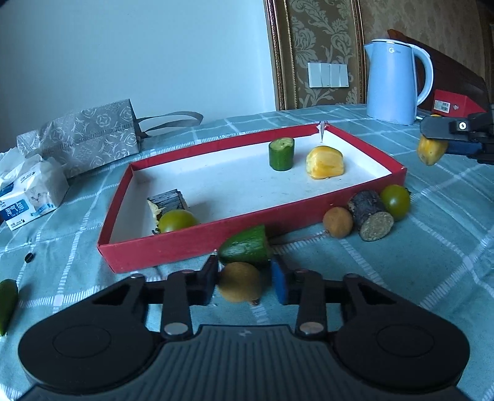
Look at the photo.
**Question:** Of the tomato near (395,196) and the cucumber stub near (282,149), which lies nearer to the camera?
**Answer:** The tomato

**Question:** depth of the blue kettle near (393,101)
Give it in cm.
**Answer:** 45.7 centimeters

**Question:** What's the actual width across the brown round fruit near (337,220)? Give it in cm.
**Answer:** 2.4 centimeters

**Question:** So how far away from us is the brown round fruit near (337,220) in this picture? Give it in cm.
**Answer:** 17.6 centimeters

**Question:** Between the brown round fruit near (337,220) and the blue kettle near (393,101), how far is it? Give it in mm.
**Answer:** 503 millimeters

